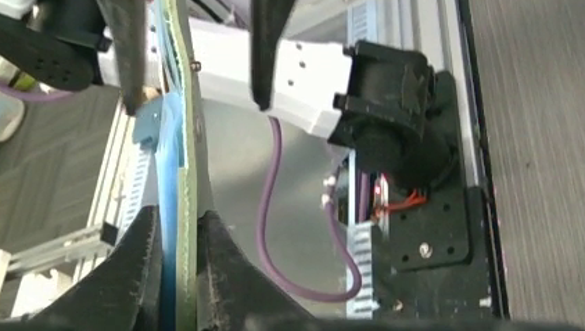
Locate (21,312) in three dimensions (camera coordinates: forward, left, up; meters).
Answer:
(0.891, 0.424, -0.232)

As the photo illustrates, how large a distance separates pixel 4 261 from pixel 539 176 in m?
0.808

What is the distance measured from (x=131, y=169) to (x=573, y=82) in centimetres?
58.9

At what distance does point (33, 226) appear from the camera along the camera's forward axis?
277.7cm

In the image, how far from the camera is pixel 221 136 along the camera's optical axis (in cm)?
79.8

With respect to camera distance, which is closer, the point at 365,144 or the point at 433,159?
the point at 365,144

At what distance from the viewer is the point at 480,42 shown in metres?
0.618

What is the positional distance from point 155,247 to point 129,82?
0.281ft

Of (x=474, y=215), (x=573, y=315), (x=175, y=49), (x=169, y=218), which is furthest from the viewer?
(x=474, y=215)

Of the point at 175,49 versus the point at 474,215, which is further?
the point at 474,215

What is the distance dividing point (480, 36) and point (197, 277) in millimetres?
576

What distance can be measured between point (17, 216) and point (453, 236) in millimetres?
2873

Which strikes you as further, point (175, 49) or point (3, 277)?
point (3, 277)

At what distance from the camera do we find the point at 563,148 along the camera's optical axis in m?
0.519

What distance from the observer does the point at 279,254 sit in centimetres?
64.0

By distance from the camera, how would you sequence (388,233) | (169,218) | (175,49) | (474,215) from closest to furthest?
1. (169,218)
2. (175,49)
3. (474,215)
4. (388,233)

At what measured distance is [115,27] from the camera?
0.571 feet

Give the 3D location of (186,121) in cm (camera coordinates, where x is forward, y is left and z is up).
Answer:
(13.0, 2.3, 1.0)

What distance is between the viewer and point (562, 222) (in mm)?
493

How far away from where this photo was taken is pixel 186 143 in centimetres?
12.6

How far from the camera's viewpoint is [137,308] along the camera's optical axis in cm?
7.9

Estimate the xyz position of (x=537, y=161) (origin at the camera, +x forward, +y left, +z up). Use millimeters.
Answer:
(527, -195, 4)

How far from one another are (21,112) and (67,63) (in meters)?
3.429
